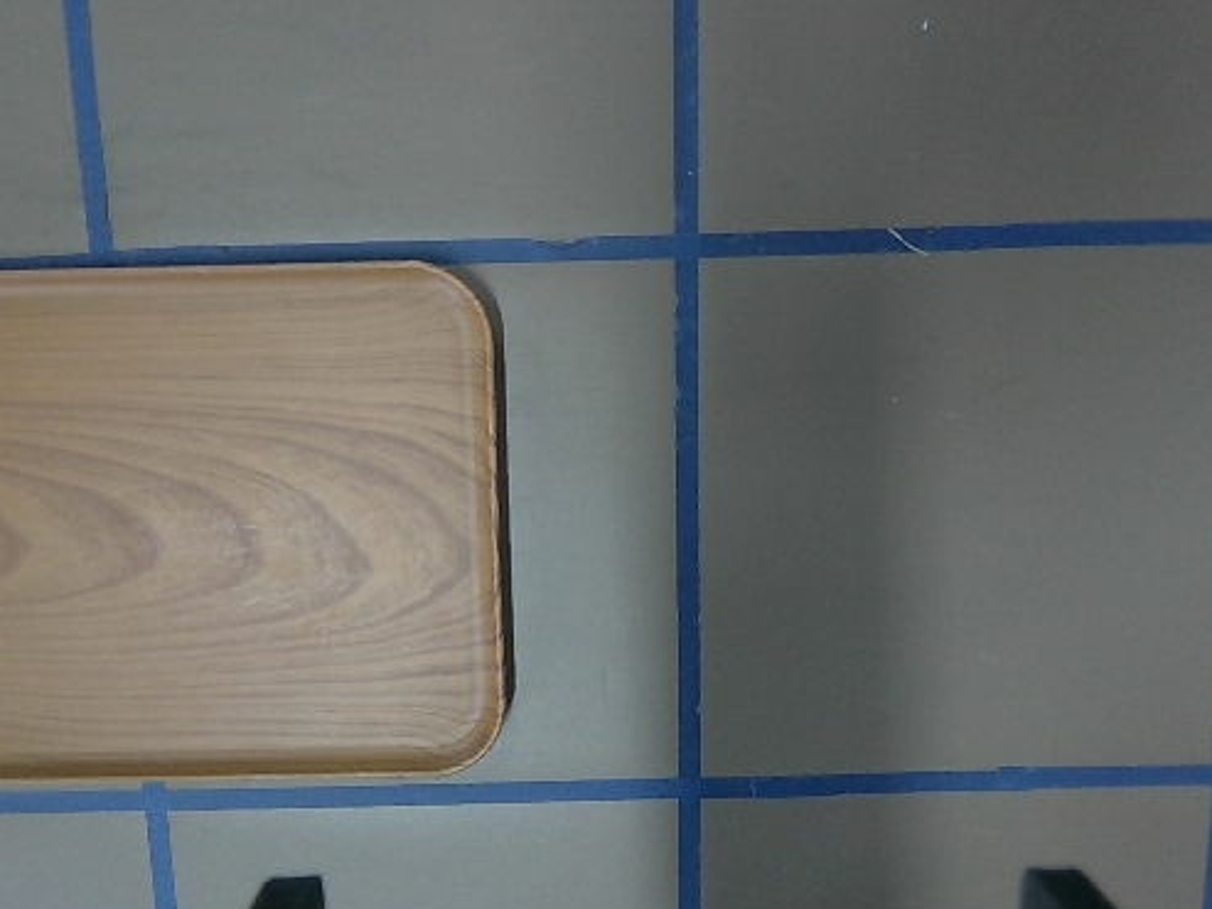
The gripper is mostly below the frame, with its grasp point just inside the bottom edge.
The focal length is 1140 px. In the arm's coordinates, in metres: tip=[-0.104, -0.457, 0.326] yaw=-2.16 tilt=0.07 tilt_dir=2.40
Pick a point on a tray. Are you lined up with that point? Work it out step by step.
Tray: pixel (141, 514)
Spot straight below the gripper: (614, 489)
Error right in the image: about -0.204 m
Error up in the image: about -0.008 m
Image right, in the arm's axes = (cos(yaw), sin(yaw)) = (cos(-2.16), sin(-2.16)) = (-0.556, -0.831)
Image up, in the arm's axes = (-sin(yaw), cos(yaw)) = (0.831, -0.556)
Move = error right * image right + error up * image up = -0.204 * (-0.556, -0.831) + (-0.008) * (0.831, -0.556) = (0.107, 0.174) m
Target = tip + move = (-0.104, -0.457) + (0.107, 0.174) = (0.003, -0.283) m
Length of the move = sqrt(0.107^2 + 0.174^2) = 0.204 m
Lined up (within 0.02 m)? 0.204 >= 0.02, so no
